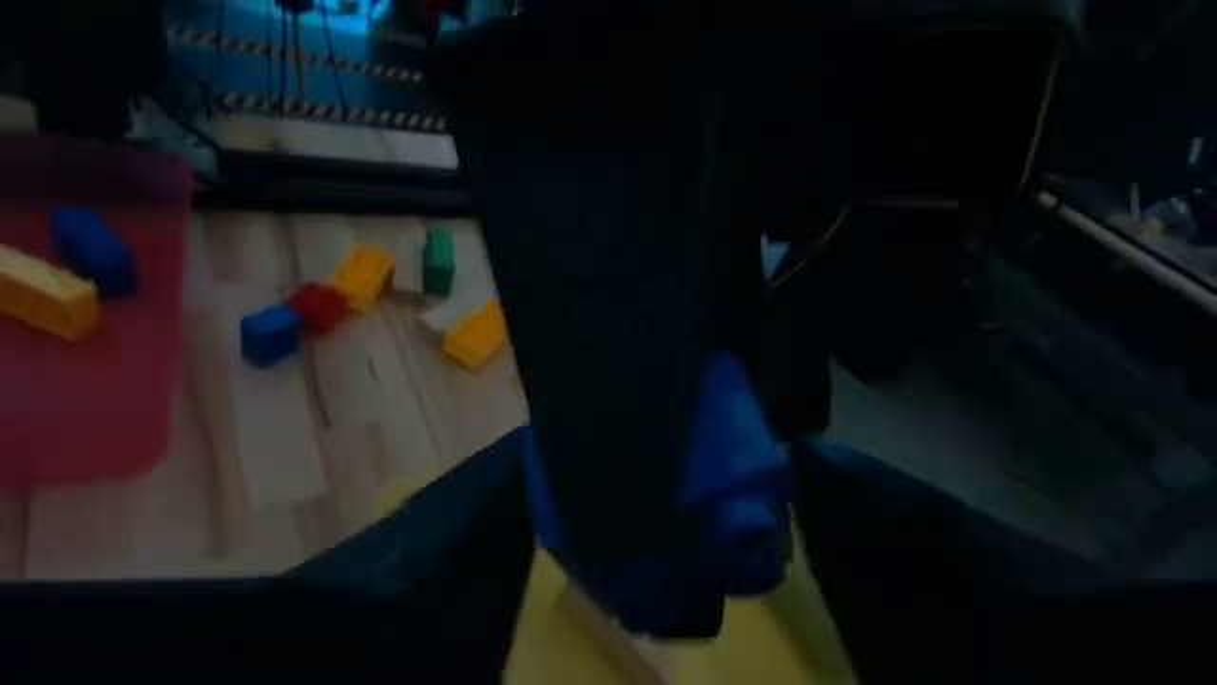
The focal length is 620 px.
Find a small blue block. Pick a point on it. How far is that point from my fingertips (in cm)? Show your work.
Where the fingertips would meet: at (675, 451), depth ≈ 10.9 cm
Small blue block: at (269, 326), depth ≈ 41.0 cm
Forward = object depth − fingertip depth = 41.0 − 10.9 = 30.1 cm
Right of the fingertips ≈ -24.1 cm
Down from the fingertips ≈ -3.2 cm
Straight-line distance = √(forward² + right² + down²) = √(30.1² + (-24.1)² + (-3.2)²) = 38.7 cm
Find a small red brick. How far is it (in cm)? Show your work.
Pixel: (318, 303)
Edge pixels: (299, 288), (335, 325)
Size in the image = √((335 − 299)² + (325 − 288)²) = 52 px
True size ≈ 3.7 cm
Depth = focal length × true size / size in the image = 620 × 3.7 / 52 = 44.1 cm
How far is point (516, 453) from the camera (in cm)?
9.6
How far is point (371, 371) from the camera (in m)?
0.455
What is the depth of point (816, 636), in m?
0.397
